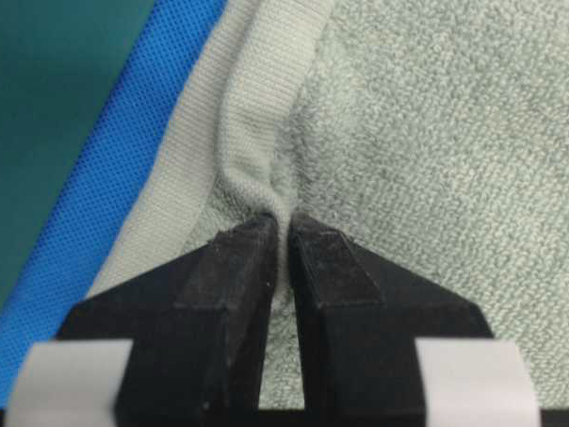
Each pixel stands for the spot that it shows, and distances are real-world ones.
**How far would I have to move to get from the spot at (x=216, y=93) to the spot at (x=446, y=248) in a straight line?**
2.8in

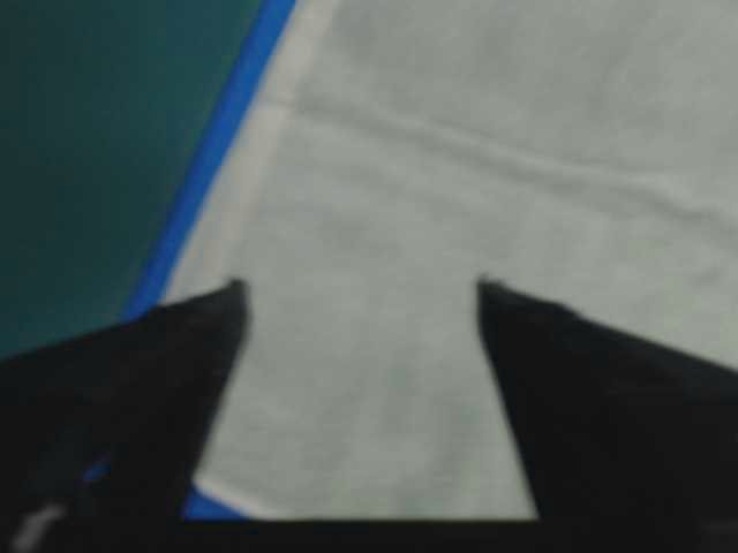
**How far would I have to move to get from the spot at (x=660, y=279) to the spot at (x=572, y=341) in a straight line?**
8.7in

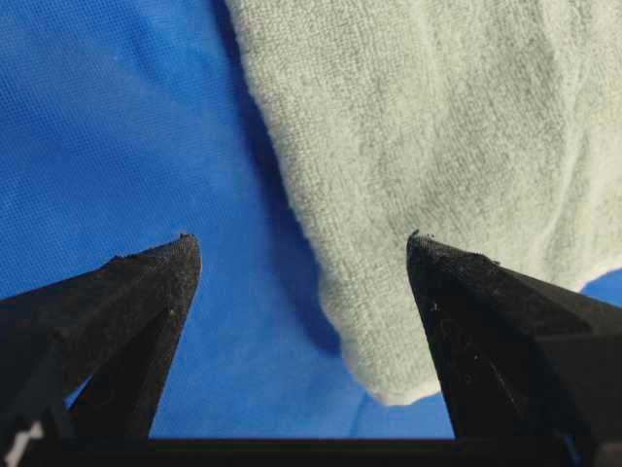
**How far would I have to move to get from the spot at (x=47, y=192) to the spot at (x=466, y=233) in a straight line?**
6.2in

